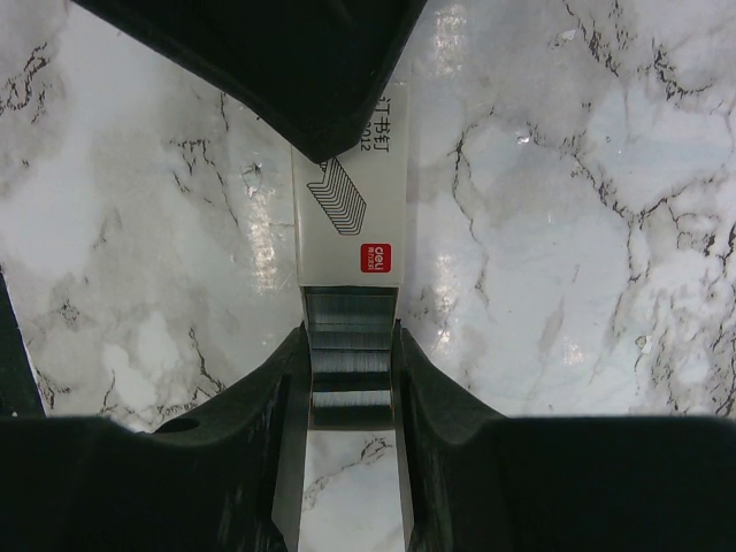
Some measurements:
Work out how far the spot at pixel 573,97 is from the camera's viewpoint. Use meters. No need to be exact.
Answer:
0.13 meters
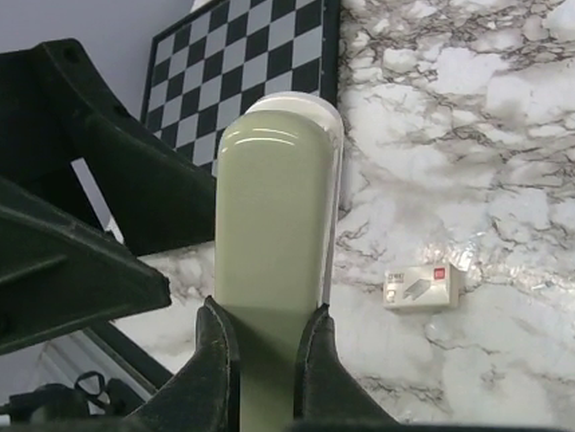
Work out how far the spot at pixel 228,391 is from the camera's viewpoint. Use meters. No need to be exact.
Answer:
0.09 meters
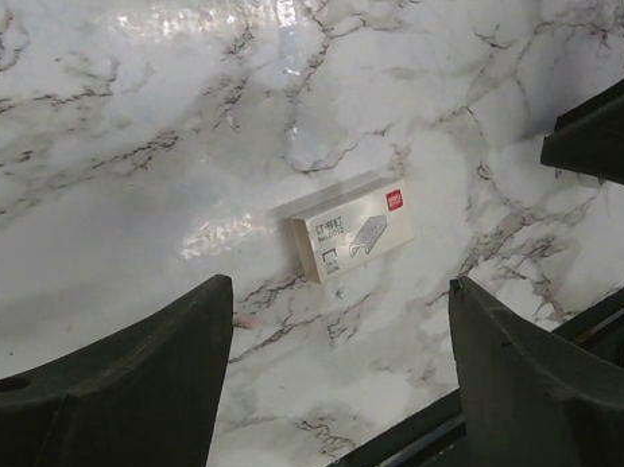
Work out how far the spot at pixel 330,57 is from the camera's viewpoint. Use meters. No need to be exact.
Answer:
0.23 meters
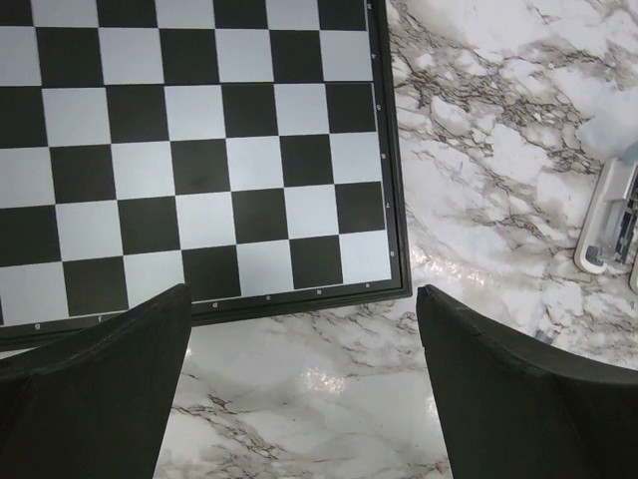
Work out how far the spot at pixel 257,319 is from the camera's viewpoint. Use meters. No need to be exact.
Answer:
0.29 meters
